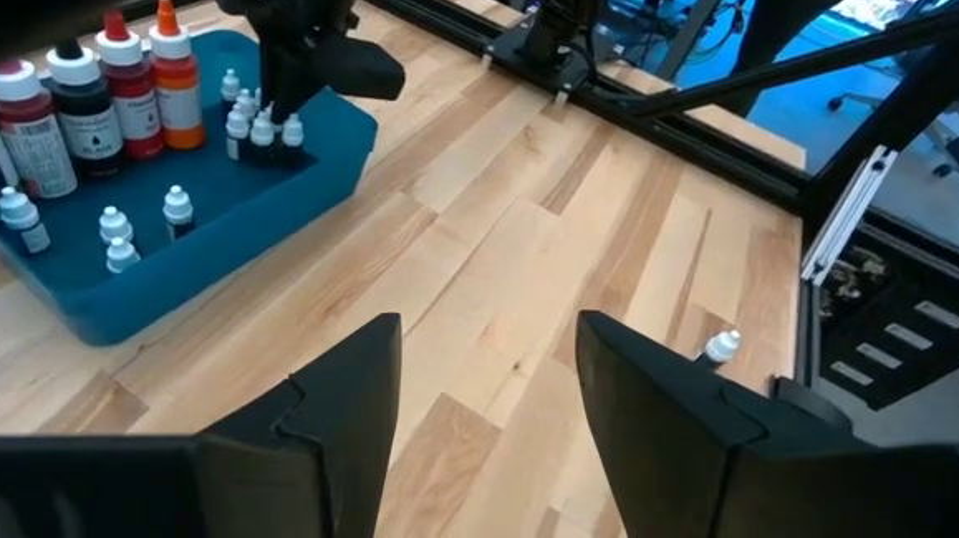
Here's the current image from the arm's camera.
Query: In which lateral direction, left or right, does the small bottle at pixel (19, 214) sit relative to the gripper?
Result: left
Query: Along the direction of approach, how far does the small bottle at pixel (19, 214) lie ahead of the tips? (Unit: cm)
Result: 21.8
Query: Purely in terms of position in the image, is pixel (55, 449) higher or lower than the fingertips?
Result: lower
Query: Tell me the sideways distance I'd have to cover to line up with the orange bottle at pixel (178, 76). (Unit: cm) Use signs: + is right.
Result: -21.4
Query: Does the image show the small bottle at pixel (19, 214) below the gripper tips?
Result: no
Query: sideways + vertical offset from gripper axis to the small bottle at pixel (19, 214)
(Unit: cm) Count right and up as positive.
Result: (-27.4, -3.9)
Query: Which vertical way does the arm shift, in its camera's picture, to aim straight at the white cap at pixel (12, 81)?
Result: up
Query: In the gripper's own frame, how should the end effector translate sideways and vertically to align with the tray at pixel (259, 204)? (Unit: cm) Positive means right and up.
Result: (-13.5, -4.1)
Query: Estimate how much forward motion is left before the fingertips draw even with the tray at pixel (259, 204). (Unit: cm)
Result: 24.9
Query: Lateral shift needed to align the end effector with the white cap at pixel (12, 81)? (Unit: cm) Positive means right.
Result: -27.3
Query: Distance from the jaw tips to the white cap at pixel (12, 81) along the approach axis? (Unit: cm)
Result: 23.9
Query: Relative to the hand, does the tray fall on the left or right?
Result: left
